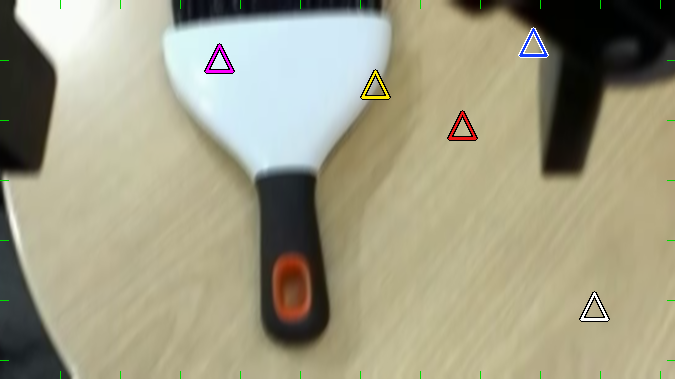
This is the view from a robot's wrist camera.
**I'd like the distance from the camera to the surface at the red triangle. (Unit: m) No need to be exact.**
0.58m.

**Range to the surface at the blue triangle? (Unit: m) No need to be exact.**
0.62m.

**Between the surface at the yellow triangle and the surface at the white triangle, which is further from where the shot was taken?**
The surface at the yellow triangle.

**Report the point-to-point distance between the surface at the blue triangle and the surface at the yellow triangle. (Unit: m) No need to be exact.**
0.12m.

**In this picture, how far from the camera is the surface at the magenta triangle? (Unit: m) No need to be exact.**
0.60m.

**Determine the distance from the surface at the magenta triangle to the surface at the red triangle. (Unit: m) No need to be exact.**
0.16m.

